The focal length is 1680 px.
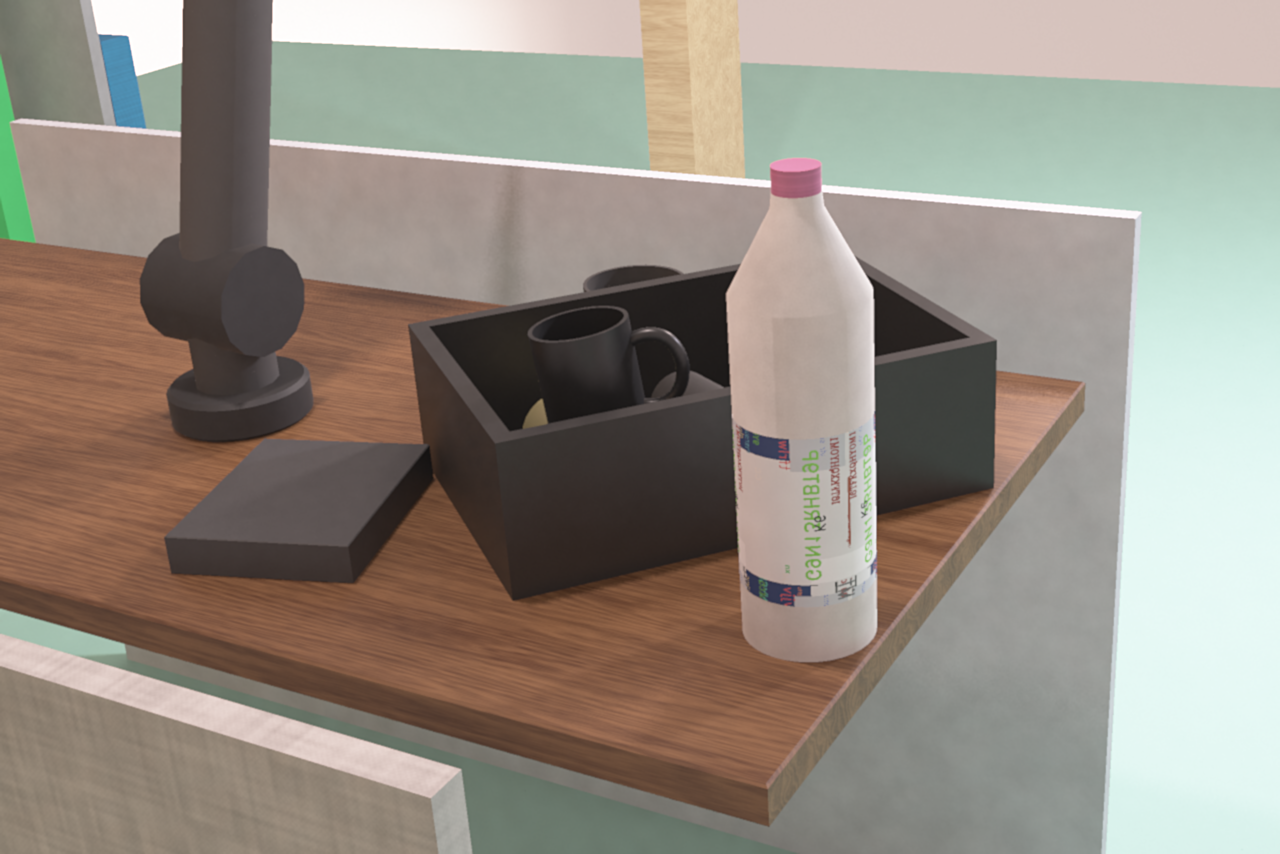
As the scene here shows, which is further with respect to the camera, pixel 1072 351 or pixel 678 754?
pixel 1072 351

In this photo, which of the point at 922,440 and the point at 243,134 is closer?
the point at 922,440

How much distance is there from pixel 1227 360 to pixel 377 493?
93.90 inches

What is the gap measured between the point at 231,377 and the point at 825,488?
64.1cm

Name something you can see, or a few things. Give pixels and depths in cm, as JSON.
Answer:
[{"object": "bottle", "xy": [803, 429], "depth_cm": 100.1}]

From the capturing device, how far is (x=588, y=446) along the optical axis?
3.739 ft

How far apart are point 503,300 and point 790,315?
36.56 inches

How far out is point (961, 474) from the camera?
4.125 ft

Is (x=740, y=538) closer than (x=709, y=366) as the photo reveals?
Yes

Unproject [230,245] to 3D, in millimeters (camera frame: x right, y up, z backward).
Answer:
(-345, 153, -1416)

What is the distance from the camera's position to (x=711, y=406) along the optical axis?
116.2cm

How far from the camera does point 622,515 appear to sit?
116.8 cm

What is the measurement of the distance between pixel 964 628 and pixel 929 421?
559 millimetres

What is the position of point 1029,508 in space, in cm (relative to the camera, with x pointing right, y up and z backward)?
(38.0, -8.0, -164.2)

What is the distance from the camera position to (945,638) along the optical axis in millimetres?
1749

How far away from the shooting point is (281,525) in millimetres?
1225

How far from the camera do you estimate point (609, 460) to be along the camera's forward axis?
45.24 inches

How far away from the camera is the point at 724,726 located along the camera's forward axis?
1.006m
